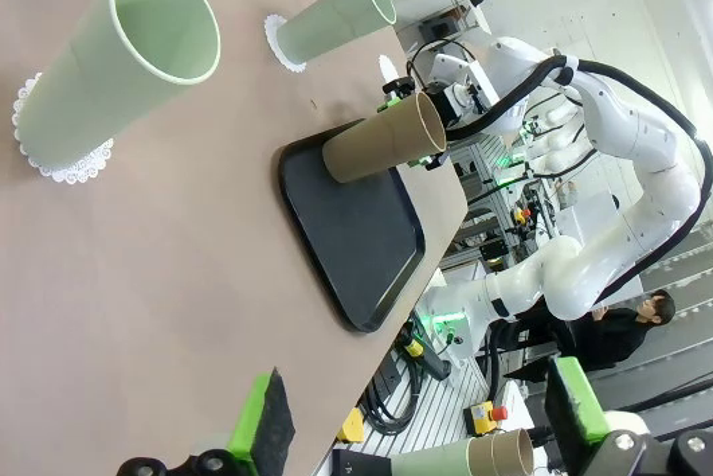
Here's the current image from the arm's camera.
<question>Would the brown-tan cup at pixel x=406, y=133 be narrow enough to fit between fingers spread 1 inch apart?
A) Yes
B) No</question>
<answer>B</answer>
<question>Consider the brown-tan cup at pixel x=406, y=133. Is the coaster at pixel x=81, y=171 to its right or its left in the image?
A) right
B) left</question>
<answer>B</answer>
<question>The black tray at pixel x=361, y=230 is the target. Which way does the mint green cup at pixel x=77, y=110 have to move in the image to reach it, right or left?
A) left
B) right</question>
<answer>B</answer>
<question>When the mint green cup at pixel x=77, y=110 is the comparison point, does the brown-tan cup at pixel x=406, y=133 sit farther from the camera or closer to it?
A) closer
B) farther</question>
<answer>B</answer>
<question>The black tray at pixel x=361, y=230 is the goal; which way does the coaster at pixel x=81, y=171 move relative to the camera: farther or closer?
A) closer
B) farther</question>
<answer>B</answer>
